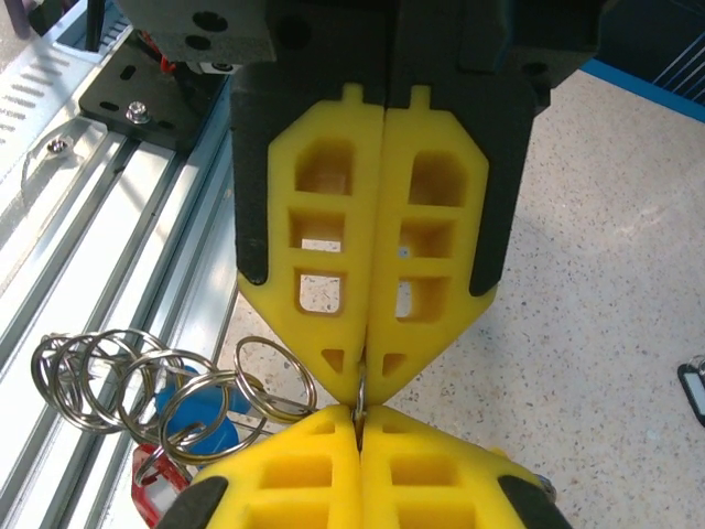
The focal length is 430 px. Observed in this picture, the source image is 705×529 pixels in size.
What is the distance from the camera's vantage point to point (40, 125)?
0.826ft

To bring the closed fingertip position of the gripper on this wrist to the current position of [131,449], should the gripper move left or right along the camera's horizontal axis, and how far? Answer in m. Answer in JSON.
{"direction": "left", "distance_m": 0.100}

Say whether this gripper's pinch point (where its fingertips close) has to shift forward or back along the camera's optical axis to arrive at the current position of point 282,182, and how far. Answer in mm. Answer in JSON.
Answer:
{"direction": "back", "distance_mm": 17}

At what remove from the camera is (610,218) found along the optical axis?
397mm

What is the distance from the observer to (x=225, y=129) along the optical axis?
30.5cm

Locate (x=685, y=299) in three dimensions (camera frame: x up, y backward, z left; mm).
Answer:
(-26, -371, -289)

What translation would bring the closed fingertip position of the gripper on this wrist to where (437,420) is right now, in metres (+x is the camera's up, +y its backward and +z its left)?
(-0.050, -0.147, -0.045)

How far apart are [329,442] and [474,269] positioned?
0.041 metres

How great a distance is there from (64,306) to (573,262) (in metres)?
0.348

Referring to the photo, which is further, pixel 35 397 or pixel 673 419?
pixel 673 419

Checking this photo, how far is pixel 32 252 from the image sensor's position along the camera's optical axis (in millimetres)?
214

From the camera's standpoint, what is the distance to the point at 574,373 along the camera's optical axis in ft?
0.947

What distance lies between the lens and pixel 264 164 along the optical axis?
0.075 metres

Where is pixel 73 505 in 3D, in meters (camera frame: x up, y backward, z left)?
(-0.096, -0.173, 0.114)

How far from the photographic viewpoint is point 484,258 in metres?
0.083

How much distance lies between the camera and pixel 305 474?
72 mm

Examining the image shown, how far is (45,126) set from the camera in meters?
0.253

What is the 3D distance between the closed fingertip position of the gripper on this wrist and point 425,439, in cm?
2.2

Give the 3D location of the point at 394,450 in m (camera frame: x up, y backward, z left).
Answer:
(-0.030, -0.071, -0.007)

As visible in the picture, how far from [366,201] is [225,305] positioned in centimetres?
17.8

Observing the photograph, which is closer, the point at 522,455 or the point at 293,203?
the point at 293,203

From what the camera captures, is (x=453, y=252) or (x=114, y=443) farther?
(x=114, y=443)

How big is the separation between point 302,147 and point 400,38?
0.080 feet

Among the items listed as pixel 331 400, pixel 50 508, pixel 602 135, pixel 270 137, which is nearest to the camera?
pixel 270 137

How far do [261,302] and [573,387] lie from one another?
0.877 feet

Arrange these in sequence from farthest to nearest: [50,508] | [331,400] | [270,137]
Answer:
[331,400]
[50,508]
[270,137]

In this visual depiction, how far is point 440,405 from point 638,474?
5.42 inches
